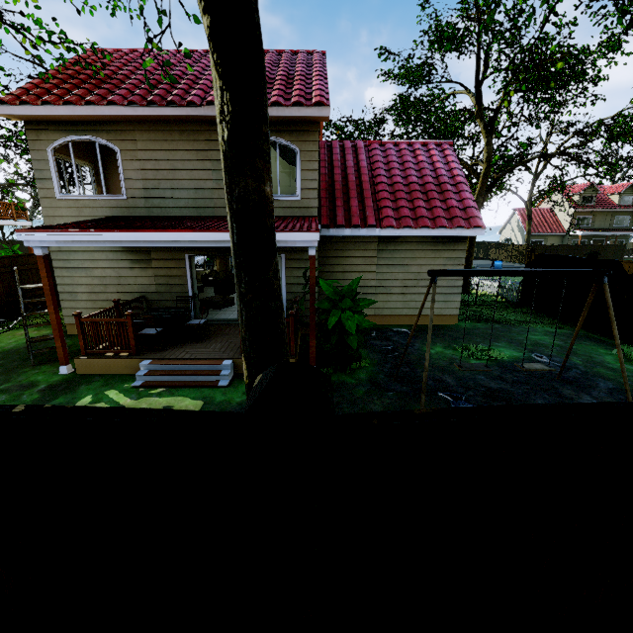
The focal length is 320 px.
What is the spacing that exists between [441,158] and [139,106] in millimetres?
10027

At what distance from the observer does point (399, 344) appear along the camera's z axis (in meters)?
9.20

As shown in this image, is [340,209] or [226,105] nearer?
[226,105]

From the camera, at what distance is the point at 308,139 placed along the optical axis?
28.8 feet

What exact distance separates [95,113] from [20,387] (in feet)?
22.6

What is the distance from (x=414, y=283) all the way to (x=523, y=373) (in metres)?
4.59

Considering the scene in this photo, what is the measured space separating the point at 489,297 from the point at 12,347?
17.9 m

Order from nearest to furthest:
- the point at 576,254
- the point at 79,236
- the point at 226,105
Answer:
the point at 226,105 → the point at 79,236 → the point at 576,254

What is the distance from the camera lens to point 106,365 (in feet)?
23.7

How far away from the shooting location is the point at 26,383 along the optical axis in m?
6.80

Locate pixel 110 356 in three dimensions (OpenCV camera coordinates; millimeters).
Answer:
(-4742, 921, 7277)

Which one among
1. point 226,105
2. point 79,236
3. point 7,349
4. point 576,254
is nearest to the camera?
point 226,105

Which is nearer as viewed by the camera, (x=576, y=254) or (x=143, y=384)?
(x=143, y=384)

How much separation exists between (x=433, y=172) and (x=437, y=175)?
27cm

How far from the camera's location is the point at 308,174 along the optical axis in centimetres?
900

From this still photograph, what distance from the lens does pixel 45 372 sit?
7.33 meters

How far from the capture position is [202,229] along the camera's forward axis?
6.28 meters

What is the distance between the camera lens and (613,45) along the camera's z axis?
10312 mm

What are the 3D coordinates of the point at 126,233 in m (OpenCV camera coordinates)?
(-3.78, -1.64, 6.29)

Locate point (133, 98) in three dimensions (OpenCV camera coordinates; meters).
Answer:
(-4.68, -5.56, 8.07)

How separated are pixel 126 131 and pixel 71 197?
249 centimetres

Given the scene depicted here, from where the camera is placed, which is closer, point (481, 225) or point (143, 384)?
point (143, 384)

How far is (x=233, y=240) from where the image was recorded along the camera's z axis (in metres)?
2.46
